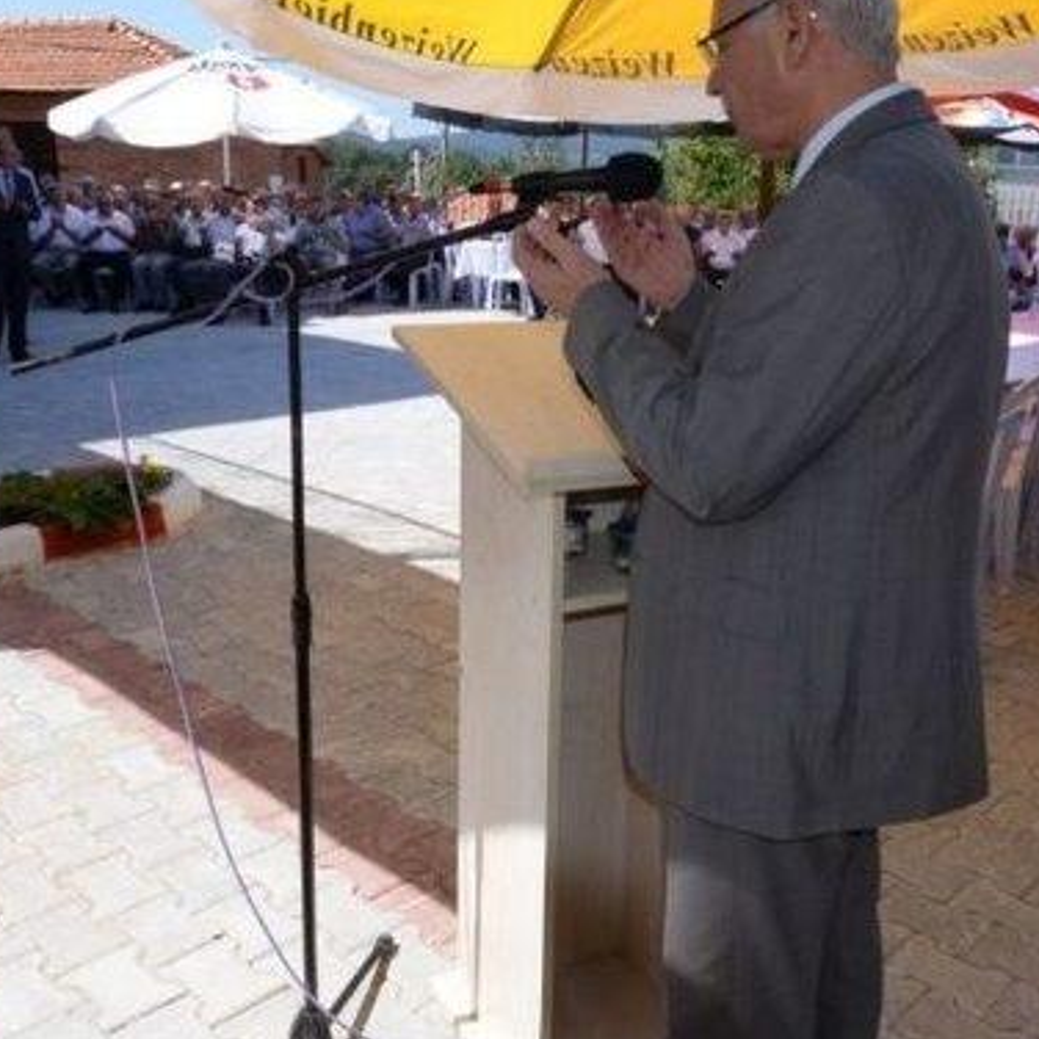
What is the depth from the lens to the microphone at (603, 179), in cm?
206.4
